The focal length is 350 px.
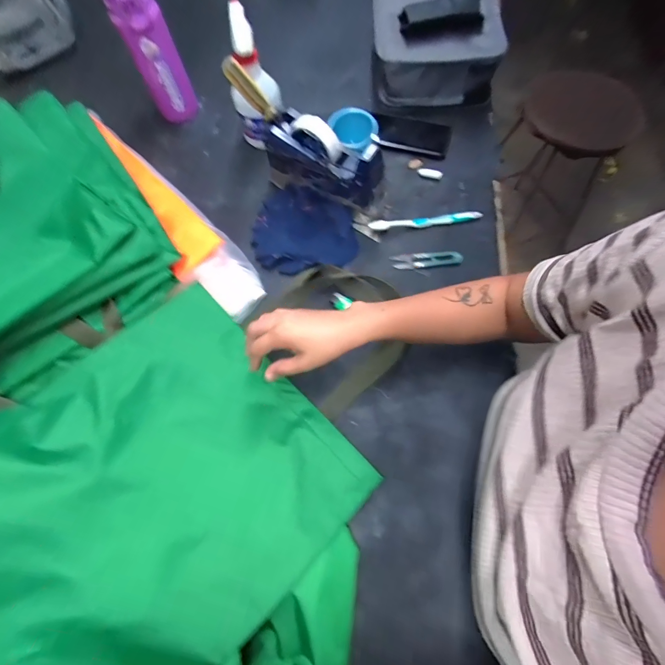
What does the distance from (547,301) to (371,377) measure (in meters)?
0.242

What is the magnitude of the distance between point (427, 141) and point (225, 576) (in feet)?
2.338

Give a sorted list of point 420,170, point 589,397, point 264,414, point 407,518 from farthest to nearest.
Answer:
point 420,170 > point 264,414 > point 407,518 > point 589,397

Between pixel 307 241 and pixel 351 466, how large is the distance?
0.340 metres

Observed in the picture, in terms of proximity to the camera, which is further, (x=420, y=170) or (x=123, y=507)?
(x=420, y=170)

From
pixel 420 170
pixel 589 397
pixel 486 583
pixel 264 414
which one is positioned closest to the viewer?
pixel 589 397

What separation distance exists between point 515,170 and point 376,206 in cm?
120.2

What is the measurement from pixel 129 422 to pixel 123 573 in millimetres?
166

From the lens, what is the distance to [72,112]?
0.568m

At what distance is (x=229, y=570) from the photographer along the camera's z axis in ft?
1.220

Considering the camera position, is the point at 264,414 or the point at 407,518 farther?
the point at 264,414

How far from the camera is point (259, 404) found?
1.546 ft

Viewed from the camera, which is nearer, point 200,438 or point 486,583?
point 486,583

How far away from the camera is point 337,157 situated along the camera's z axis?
52.7 cm

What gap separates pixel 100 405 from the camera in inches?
17.77

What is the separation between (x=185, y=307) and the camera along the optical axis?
1.666ft

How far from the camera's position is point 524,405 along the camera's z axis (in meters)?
0.273

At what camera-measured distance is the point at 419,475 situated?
1.448ft

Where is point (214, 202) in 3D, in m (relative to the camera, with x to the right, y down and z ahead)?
(-0.211, -0.233, 0.629)

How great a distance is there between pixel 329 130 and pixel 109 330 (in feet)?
1.369

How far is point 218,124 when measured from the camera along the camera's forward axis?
0.699m

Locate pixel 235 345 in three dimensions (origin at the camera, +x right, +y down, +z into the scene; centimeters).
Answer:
(-13.6, 1.8, 49.4)

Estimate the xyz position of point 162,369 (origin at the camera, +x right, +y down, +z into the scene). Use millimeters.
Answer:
(-229, 50, 472)
